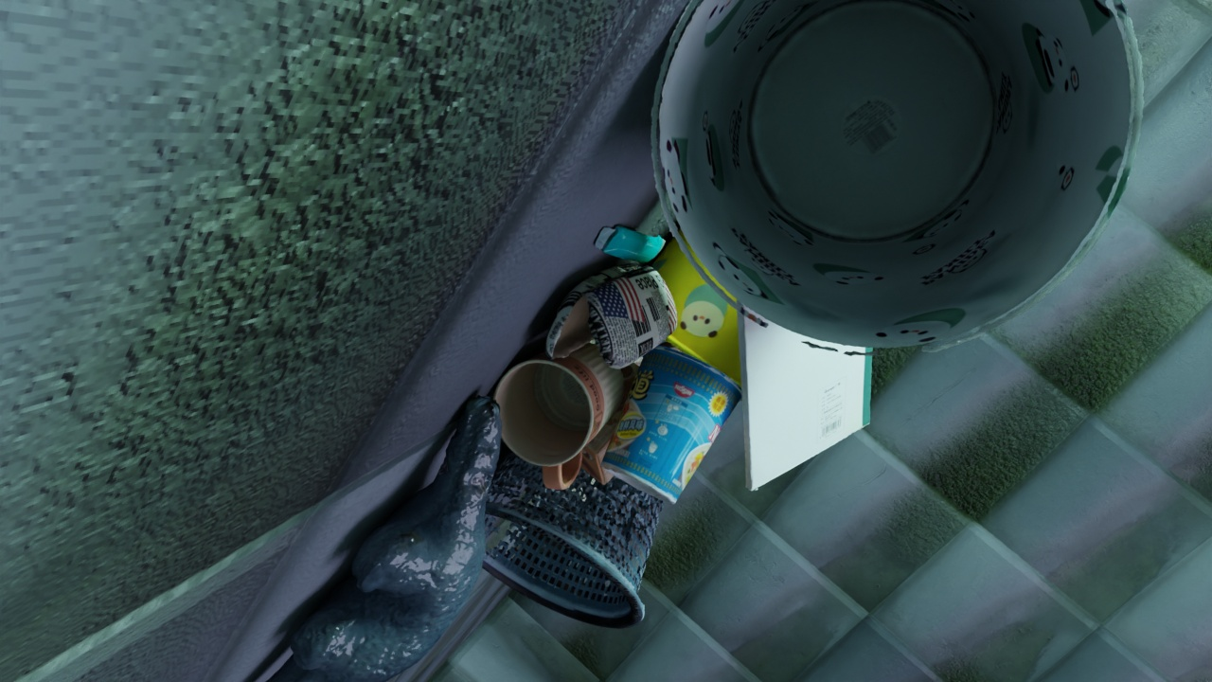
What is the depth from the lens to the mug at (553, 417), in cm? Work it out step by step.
Opposite edges: (563, 357), (562, 489)
Physical size parallel to the image plane ≈ 10.9 cm
Apparent size = √((563 - 562)² + (489 - 357)²) = 132 px
Focal length ≈ 870 px
Depth = focal length · physical size / apparent size = 870 · 10.9 / 132 = 71.8 cm
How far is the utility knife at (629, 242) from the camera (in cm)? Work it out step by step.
Opposite edges: (597, 235), (660, 252)
Physical size parallel to the image plane ≈ 5.2 cm
Apparent size = √((660 - 597)² + (252 - 235)²) = 65 px
Depth = focal length · physical size / apparent size = 870 · 5.2 / 65 = 69.6 cm
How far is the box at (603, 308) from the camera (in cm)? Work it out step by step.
Opposite edges: (550, 325), (677, 325)
Physical size parallel to the image plane ≈ 10.0 cm
Apparent size = 677 - 550 = 127 px
Depth = focal length · physical size / apparent size = 870 · 10.0 / 127 = 68.5 cm
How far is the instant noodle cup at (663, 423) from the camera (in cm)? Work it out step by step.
Opposite edges: (700, 360), (637, 487)
Physical size parallel to the image plane ≈ 12.0 cm
Apparent size = √((700 - 637)² + (487 - 360)²) = 142 px
Depth = focal length · physical size / apparent size = 870 · 12.0 / 142 = 73.5 cm
